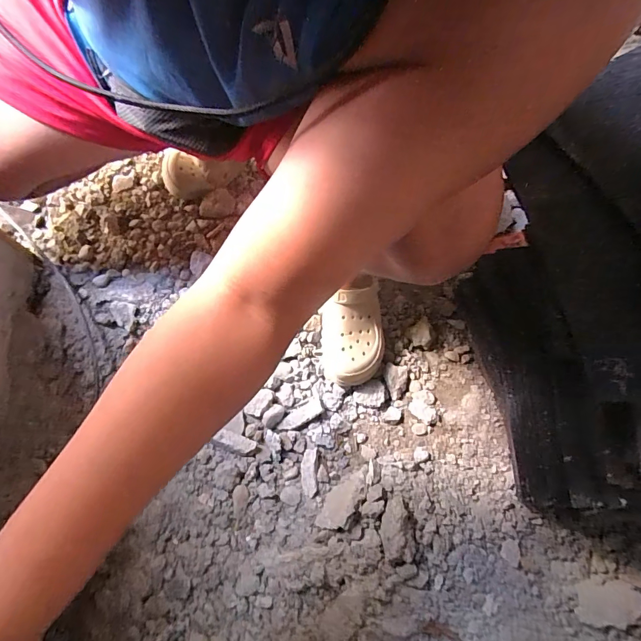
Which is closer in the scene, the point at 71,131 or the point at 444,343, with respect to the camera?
the point at 71,131

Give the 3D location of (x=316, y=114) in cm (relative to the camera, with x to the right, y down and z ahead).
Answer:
(-0.3, -12.3, 23.0)

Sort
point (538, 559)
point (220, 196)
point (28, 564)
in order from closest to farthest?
point (28, 564), point (538, 559), point (220, 196)

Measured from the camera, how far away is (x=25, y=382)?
2.009ft

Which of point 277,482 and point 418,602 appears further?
point 277,482

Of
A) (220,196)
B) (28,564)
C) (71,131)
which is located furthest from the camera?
(220,196)

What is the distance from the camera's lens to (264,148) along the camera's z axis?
17.60 inches

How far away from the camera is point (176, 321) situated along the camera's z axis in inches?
11.11

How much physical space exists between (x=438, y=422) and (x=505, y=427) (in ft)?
0.372

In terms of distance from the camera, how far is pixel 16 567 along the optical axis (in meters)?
0.219

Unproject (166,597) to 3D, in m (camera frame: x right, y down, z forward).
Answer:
(-0.221, 0.398, 0.555)

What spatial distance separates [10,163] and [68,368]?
31.5cm

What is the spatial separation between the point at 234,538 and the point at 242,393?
1.436 feet

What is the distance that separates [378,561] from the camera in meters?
0.588

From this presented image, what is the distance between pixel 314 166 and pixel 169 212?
61.2cm

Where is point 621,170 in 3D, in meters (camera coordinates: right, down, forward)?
(0.264, -0.131, 0.338)

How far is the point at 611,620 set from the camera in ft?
1.720

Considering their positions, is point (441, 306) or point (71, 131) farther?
point (441, 306)

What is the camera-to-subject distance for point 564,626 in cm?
53.8

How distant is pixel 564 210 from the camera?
40.6 cm

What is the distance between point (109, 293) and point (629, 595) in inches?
36.32

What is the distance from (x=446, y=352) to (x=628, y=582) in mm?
411

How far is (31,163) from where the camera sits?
0.535 m
